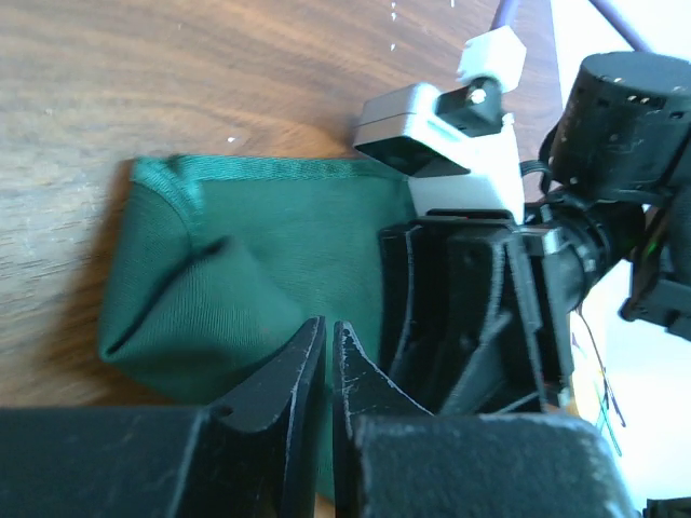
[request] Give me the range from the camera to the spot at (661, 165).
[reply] The camera is 192 mm from the spot at (661, 165).
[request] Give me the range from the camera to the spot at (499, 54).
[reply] The camera is 154 mm from the spot at (499, 54).
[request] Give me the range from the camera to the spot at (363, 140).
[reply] The camera is 183 mm from the spot at (363, 140).
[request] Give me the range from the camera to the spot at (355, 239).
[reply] The camera is 183 mm from the spot at (355, 239).
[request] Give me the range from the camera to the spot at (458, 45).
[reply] The camera is 308 mm from the spot at (458, 45).
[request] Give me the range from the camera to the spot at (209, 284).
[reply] The camera is 118 mm from the spot at (209, 284).
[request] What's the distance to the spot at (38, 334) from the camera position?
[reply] Roughly 102 mm.
